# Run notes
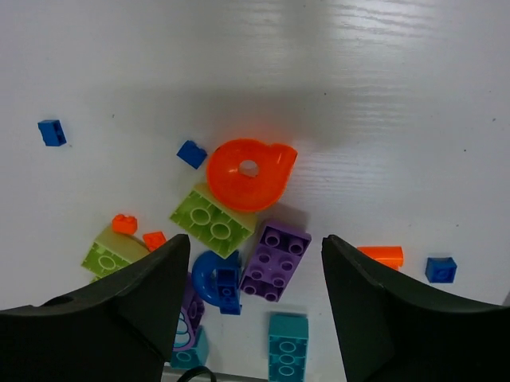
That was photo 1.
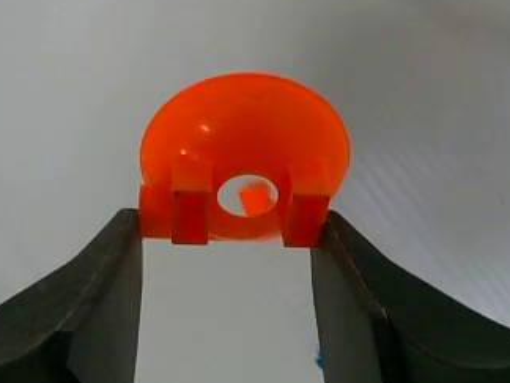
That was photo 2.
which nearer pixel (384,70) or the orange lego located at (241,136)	the orange lego located at (241,136)
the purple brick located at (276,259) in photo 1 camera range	8.2 inches
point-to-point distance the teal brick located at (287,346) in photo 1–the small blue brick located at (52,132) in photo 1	9.0 inches
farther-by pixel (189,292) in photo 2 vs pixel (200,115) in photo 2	6.9 inches
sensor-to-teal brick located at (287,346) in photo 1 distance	9.8 inches
